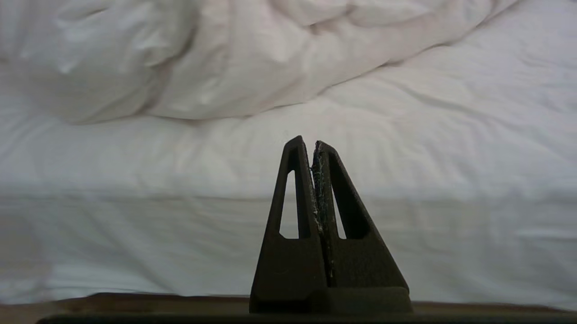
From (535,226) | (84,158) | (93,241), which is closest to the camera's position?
(535,226)

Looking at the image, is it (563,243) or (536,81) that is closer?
(563,243)

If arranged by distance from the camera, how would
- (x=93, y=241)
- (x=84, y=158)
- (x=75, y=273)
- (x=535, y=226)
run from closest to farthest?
(x=535, y=226) → (x=84, y=158) → (x=93, y=241) → (x=75, y=273)

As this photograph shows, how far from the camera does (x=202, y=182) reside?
38.7 cm

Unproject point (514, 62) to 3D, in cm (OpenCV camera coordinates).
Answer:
(45.4, -20.4, 58.0)

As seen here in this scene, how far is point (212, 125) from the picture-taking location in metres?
0.422

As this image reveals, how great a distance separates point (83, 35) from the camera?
33.6cm

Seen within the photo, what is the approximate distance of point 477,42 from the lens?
0.660 m

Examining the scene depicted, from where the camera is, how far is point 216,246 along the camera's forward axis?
0.439m

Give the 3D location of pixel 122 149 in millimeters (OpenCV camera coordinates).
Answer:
(-235, -20, 412)

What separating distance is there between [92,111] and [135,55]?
12.8cm

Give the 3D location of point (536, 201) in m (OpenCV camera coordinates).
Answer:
(0.304, 0.046, 0.354)

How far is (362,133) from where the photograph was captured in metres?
0.413

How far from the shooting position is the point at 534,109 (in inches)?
17.22

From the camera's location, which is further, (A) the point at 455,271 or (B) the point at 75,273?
(B) the point at 75,273

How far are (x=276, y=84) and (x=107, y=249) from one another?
14.76 inches

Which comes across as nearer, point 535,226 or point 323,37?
point 535,226

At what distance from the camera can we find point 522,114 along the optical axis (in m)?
0.424

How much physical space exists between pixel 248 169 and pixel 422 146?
238 millimetres

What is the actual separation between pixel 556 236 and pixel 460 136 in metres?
0.173

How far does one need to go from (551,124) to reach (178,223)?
0.546 meters

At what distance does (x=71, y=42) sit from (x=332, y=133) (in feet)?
1.100

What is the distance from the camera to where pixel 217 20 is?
0.359 meters
